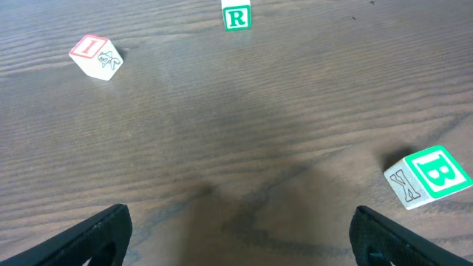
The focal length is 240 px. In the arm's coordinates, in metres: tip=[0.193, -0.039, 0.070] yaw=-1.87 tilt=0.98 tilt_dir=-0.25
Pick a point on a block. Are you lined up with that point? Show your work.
Block: at (427, 176)
Where the gripper would land, going straight down: (244, 240)
Error right in the image ≈ 0.115 m
Error up in the image ≈ 0.032 m
Image right, in the arm's axes = (cos(yaw), sin(yaw)) = (cos(-1.87), sin(-1.87)) = (-0.295, -0.956)
Image up, in the arm's axes = (-sin(yaw), cos(yaw)) = (0.956, -0.295)
Move = error right × image right + error up × image up = 0.115 × (-0.295, -0.956) + 0.032 × (0.956, -0.295) = (-0.003, -0.119) m
Target = tip + move = (0.193, -0.039) + (-0.003, -0.119) = (0.190, -0.158) m
Length of the move = √((-0.003)² + (-0.119)²) = 0.119 m
Lined up (within 0.02 m)? 0.119 ≥ 0.02, so no
